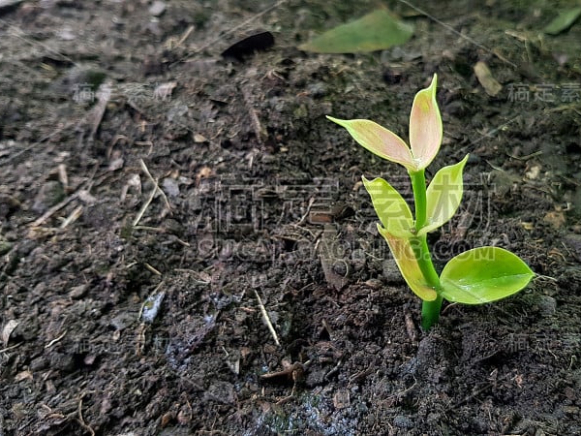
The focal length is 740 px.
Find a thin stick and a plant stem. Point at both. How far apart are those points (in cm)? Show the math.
Thin stick: pixel (266, 319), depth ≈ 37.1 cm
Plant stem: pixel (423, 251), depth ≈ 33.3 cm
Offset in the image plane ≈ 8.3 cm
Depth offset = 37.1 - 33.3 = 3.8 cm
Total distance = sqrt(offset in the image plane^2 + depth offset^2) = sqrt(8.3^2 + 3.8^2) = 9.1 cm
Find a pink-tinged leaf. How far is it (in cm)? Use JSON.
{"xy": [425, 126], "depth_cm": 32.6}
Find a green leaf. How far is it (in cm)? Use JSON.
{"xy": [362, 35], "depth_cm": 53.0}
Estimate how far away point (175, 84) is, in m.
0.496
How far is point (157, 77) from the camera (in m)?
0.512
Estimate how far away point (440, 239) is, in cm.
40.6
